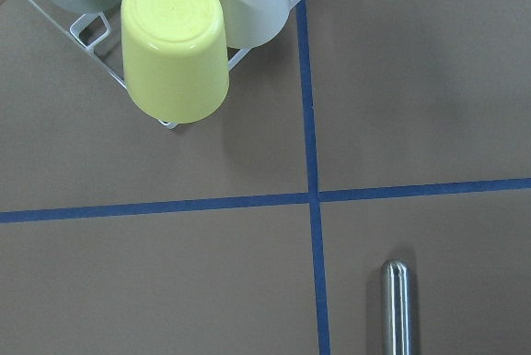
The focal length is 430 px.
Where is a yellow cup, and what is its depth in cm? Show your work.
Pixel: (175, 46)
Edges: (122, 50), (226, 42)
Apparent span = √((226 - 122)² + (50 - 42)²) = 104 px
Actual span ≈ 6.2 cm
Depth = focal length · actual span / apparent span = 430 · 6.2 / 104 = 25.6 cm
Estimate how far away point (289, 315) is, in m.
0.383
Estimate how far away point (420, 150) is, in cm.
39.5
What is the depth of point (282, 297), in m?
0.384
